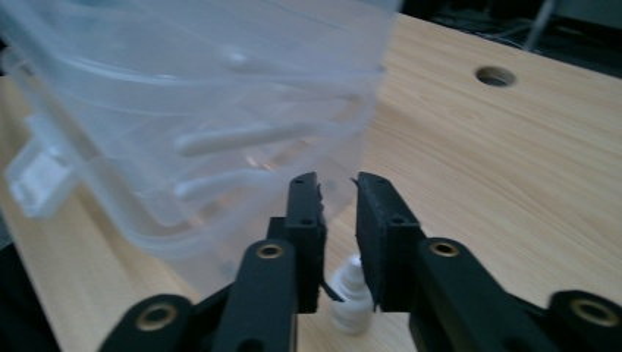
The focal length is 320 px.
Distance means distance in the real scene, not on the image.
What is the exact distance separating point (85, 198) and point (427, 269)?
347mm

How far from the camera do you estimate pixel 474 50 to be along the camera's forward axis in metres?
0.453

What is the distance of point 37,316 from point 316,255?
349 mm

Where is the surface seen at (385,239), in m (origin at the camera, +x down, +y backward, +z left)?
(0.015, -0.074, -0.017)

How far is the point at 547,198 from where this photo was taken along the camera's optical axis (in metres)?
0.282

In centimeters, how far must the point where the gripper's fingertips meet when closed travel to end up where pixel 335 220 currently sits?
17.0

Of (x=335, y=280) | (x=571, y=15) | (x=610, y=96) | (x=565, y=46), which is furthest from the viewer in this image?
(x=565, y=46)

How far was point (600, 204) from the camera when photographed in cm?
27.5

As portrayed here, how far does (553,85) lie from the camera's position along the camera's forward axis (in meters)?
0.389

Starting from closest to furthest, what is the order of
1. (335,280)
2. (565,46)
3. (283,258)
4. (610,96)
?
(283,258) < (335,280) < (610,96) < (565,46)

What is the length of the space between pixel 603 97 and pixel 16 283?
0.666m

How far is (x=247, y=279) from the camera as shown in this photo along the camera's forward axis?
0.060 meters

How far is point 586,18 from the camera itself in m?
1.313

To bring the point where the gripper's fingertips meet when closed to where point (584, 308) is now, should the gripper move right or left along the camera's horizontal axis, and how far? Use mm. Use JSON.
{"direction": "right", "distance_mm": 39}

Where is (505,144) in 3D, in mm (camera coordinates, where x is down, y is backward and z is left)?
(-33, -328, -202)

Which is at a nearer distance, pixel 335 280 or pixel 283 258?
pixel 283 258

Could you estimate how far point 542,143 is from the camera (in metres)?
0.326

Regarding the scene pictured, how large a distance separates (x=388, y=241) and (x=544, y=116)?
37.9 centimetres

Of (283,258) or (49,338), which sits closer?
(283,258)

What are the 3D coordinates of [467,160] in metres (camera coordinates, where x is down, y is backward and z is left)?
(-0.015, -0.316, -0.156)

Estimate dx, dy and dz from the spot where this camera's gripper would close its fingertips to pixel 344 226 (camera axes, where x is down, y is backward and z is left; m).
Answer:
(0.037, -0.162, -0.020)

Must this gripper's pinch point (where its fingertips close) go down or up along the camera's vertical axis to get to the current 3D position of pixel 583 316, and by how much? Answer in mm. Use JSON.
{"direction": "down", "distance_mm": 17}

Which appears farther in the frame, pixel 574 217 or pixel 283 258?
pixel 574 217

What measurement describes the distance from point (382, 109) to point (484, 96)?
127mm

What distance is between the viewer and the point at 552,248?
0.825 ft

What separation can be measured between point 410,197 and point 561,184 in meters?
0.141

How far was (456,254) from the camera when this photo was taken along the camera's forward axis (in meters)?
0.067
